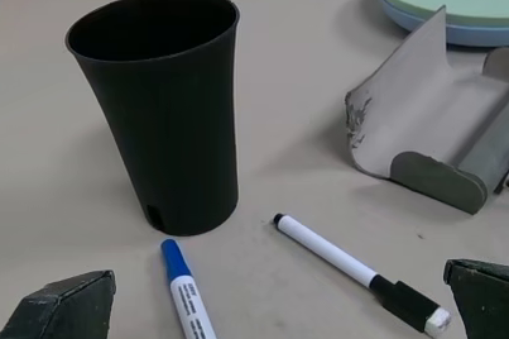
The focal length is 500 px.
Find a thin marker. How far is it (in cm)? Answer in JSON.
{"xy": [421, 313], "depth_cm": 20.5}
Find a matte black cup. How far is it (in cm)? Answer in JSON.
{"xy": [153, 111], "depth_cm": 20.9}
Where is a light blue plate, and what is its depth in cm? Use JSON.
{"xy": [462, 36], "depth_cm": 35.5}
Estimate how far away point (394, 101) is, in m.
0.288
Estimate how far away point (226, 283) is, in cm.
23.6
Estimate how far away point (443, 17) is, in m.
0.310
